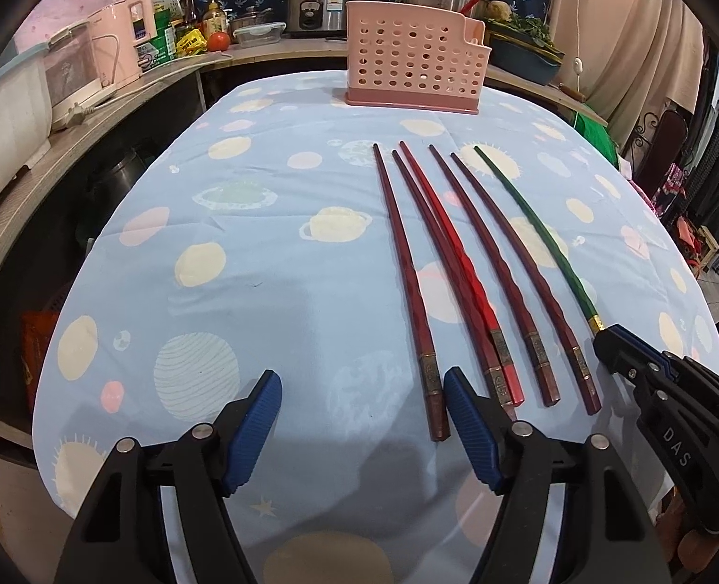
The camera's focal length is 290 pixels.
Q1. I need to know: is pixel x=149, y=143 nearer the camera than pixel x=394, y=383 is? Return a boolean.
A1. False

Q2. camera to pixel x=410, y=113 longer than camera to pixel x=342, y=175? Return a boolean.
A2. True

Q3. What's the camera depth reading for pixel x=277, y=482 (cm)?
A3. 9.6 centimetres

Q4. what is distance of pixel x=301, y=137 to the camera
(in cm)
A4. 25.3 centimetres

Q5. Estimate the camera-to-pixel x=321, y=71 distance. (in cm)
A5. 44.8 centimetres

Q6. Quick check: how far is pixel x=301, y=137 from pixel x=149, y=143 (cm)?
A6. 48.3 centimetres

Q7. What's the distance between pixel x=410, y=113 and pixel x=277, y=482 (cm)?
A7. 37.2 centimetres

